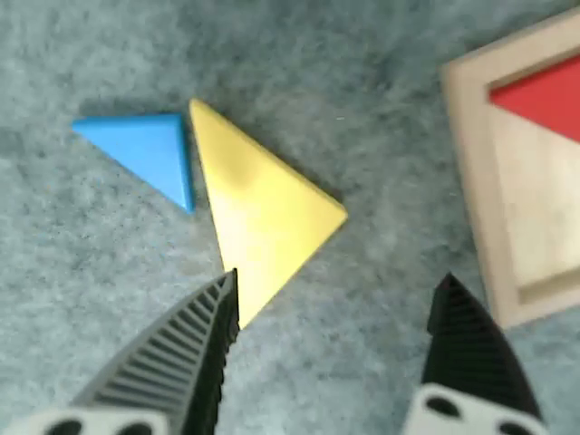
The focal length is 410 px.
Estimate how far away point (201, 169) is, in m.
0.147
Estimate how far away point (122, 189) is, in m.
0.149
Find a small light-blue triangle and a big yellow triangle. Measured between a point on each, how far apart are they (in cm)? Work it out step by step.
Small light-blue triangle: pixel (144, 149), depth ≈ 13.8 cm
Big yellow triangle: pixel (258, 217), depth ≈ 15.0 cm
Offset across the image ≈ 4.4 cm
Depth offset = 15.0 - 13.8 = 1.2 cm
Distance = √(offset across the image² + depth offset²) = √(4.4² + 1.2²) = 4.6 cm
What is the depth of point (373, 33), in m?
0.128
